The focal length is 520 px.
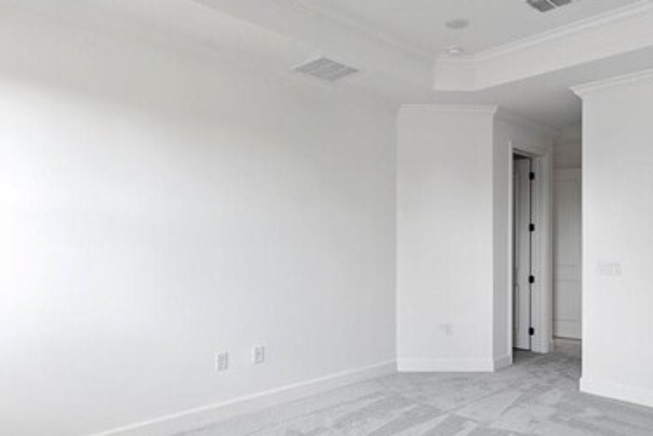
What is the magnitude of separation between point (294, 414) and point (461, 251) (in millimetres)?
2336

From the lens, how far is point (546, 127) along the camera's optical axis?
5805 mm

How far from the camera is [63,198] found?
11.1 feet

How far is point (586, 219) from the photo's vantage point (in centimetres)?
437

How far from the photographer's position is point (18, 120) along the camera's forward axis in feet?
10.7

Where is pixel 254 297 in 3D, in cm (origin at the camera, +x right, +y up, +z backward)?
(-55, -64, -417)

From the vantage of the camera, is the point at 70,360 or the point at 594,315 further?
the point at 594,315

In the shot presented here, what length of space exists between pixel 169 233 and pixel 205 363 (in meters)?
0.98

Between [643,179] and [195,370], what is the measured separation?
151 inches

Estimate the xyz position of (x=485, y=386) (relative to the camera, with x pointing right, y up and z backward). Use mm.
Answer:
(1445, -1531, -4437)

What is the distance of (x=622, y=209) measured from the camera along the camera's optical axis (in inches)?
162

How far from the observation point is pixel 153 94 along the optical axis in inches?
148

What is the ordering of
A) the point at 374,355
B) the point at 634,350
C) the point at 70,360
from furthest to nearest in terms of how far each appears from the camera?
1. the point at 374,355
2. the point at 634,350
3. the point at 70,360

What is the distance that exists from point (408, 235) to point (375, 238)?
0.40 m

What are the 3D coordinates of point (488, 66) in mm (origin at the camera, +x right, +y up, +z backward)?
(1437, 1322, -4450)

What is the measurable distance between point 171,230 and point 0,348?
1.17 meters

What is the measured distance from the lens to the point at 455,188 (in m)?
5.18

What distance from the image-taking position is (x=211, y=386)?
390cm

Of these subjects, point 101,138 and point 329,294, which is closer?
point 101,138

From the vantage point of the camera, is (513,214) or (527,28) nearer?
(527,28)

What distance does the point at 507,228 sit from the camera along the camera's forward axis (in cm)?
525

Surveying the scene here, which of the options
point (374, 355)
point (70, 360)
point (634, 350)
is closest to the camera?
point (70, 360)

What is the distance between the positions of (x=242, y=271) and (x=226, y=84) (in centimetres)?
143
